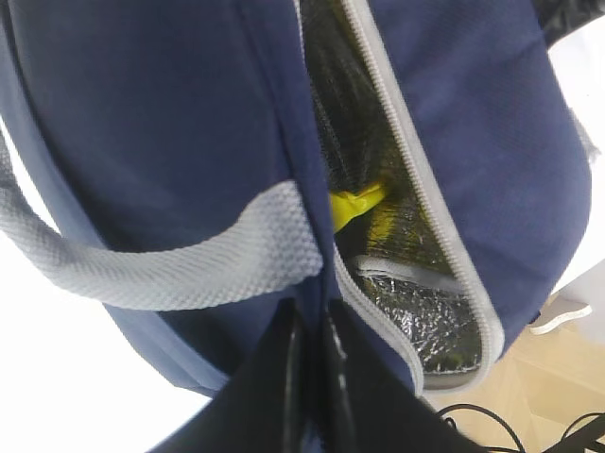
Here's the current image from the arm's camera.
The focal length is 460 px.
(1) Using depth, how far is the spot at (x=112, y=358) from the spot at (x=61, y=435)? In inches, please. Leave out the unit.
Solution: 2.0
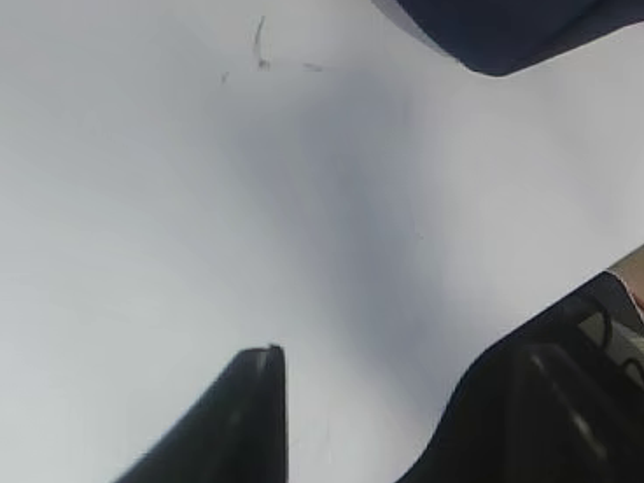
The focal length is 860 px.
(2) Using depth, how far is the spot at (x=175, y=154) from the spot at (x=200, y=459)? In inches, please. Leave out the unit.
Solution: 10.3
